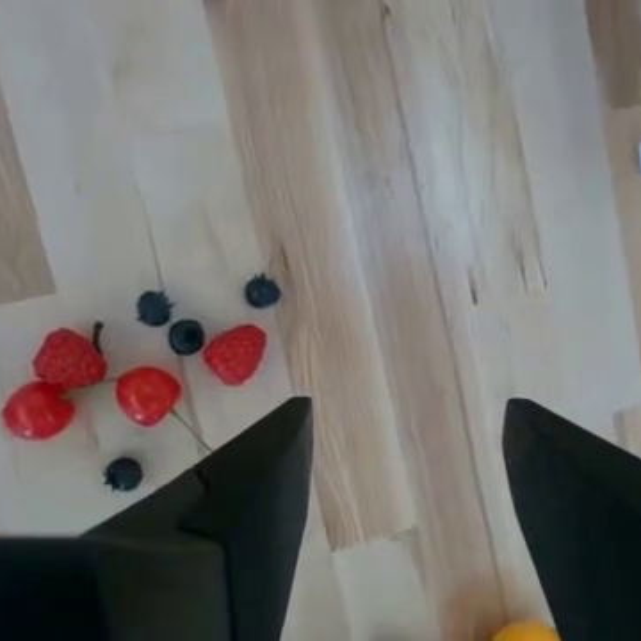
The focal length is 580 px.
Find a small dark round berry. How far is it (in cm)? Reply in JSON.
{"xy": [186, 332], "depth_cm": 24.5}
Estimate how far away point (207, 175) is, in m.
0.249
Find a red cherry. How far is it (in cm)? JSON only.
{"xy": [146, 383], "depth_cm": 23.4}
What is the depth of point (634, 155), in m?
0.282
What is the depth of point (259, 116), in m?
0.251
